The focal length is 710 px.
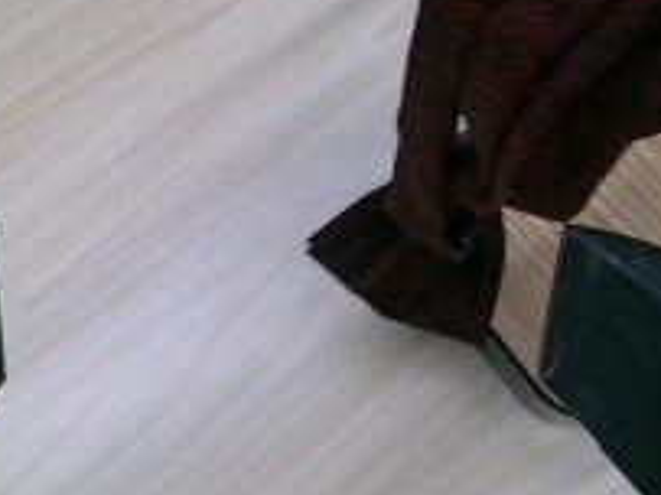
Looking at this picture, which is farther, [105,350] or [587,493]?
[105,350]

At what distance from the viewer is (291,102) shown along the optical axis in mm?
286

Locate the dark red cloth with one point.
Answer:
(581, 53)

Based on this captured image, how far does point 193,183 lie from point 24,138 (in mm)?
80

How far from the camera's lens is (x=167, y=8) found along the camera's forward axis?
305 mm

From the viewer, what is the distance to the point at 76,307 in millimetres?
264

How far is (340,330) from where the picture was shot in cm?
25.6

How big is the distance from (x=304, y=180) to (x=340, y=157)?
16mm

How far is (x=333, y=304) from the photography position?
0.259m

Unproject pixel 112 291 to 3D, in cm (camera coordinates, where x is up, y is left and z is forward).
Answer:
(-1.7, 8.5, 26.5)

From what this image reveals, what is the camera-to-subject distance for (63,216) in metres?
0.276

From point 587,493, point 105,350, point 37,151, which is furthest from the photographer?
point 37,151

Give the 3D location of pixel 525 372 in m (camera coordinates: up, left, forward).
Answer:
(-0.041, -0.062, 0.240)

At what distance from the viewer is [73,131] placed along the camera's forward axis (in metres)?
0.289

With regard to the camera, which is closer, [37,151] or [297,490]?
[297,490]

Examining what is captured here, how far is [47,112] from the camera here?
293 mm

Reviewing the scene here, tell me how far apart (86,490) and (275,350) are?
85 millimetres

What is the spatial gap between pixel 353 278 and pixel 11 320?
0.134 metres
